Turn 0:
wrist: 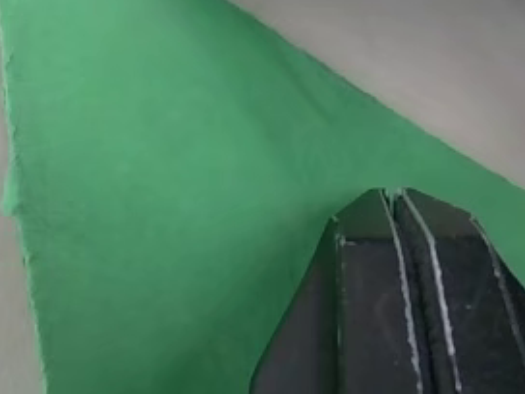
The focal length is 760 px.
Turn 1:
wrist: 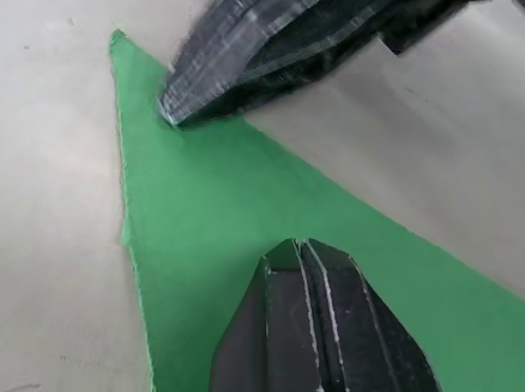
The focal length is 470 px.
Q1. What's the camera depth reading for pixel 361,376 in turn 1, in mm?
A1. roughly 59 millimeters

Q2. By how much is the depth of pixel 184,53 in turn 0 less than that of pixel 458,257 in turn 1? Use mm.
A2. 20 millimeters

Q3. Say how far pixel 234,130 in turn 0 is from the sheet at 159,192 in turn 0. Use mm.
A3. roughly 14 millimeters

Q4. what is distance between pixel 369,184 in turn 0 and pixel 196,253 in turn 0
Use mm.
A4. roughly 27 millimeters

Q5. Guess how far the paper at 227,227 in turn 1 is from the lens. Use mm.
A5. roughly 98 millimeters

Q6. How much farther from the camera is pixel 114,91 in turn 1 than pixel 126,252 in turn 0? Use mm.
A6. 23 millimeters

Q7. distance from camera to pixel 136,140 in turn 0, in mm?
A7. roughly 96 millimeters

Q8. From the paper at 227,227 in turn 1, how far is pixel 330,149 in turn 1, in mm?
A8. roughly 40 millimeters

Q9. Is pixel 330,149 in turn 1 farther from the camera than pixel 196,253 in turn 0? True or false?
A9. true

